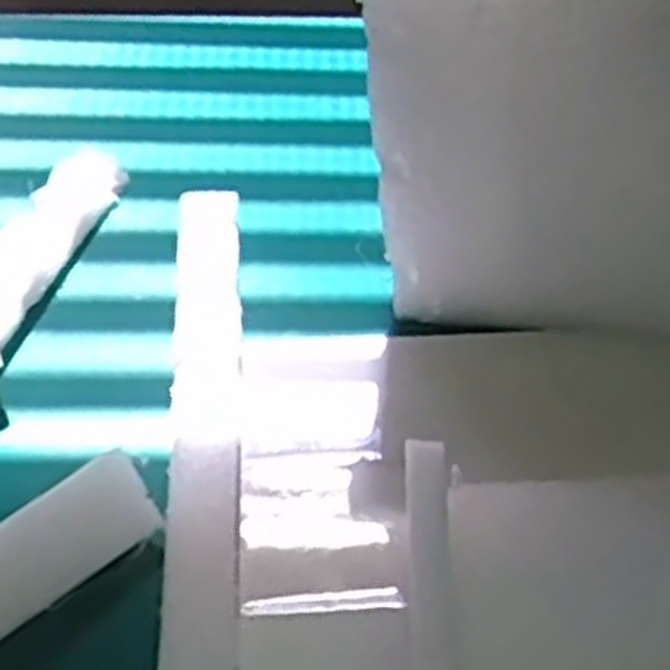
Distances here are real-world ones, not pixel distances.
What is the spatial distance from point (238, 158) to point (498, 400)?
205 mm

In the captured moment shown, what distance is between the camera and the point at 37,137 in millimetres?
627

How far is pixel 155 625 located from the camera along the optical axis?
434mm

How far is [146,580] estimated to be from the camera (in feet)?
1.465

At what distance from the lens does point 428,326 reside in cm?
52.8

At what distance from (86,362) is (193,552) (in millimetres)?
120

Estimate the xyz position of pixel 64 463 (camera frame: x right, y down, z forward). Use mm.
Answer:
(-113, 53, 489)

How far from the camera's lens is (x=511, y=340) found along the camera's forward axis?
0.512 m

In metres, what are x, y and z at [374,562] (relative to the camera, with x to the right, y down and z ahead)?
(0.016, 0.084, 0.420)

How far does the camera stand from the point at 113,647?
1.414 feet

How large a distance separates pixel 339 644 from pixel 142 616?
0.082 meters

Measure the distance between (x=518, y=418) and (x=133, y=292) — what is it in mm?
193

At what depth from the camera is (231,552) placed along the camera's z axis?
44.9cm

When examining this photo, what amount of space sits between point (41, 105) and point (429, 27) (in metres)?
0.321

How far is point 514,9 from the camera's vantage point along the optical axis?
38.7 centimetres

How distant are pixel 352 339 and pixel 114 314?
0.372ft

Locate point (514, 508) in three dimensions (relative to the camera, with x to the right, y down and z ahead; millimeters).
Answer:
(70, 67, 433)

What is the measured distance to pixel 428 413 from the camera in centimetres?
51.1
